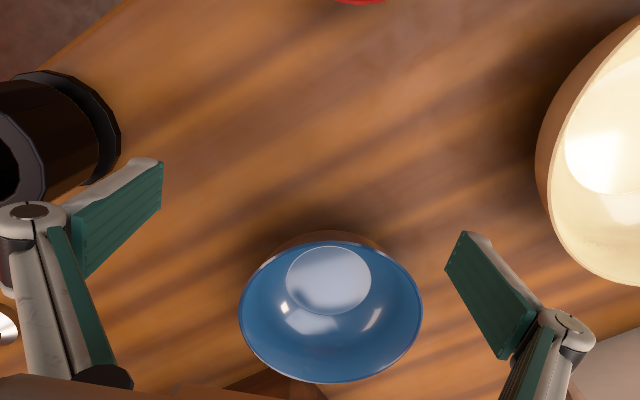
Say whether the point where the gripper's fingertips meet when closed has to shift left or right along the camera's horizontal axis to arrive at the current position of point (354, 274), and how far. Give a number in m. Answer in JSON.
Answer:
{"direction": "right", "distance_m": 0.031}

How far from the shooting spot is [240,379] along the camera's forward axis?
344mm

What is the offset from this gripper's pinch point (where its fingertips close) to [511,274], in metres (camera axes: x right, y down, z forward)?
(0.080, 0.021, -0.030)

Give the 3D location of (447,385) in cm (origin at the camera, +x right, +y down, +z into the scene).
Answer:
(12.6, 18.3, 34.9)

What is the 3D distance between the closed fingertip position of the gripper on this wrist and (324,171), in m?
0.09

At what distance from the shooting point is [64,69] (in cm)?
22.7

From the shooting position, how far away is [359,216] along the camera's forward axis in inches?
10.69

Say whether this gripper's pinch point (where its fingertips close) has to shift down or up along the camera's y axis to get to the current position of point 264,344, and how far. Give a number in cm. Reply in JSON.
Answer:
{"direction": "down", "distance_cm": 10.2}

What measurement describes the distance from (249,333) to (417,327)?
122 millimetres

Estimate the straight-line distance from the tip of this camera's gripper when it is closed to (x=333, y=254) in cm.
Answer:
11.1

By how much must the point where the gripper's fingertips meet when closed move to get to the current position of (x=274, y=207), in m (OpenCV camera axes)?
(-0.032, -0.003, 0.096)

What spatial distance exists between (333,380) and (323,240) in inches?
4.98

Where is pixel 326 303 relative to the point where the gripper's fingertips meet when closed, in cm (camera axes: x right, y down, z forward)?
(0.9, 7.8, 12.5)

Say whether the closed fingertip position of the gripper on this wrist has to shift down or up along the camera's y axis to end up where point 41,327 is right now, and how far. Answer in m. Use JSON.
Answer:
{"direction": "down", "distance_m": 0.019}

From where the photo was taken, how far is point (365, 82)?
0.758 ft

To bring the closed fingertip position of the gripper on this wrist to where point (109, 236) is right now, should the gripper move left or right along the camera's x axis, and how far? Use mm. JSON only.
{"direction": "left", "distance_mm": 71}

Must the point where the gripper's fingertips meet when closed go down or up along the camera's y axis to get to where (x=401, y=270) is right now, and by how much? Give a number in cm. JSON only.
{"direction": "down", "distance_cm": 3.7}

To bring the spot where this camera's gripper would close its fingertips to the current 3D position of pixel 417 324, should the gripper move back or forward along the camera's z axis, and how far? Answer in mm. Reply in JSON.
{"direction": "forward", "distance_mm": 79}

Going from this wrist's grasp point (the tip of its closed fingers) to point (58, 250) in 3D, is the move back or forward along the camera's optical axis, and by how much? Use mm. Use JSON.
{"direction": "back", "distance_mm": 80}

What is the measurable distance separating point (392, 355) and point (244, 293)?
12.3 centimetres
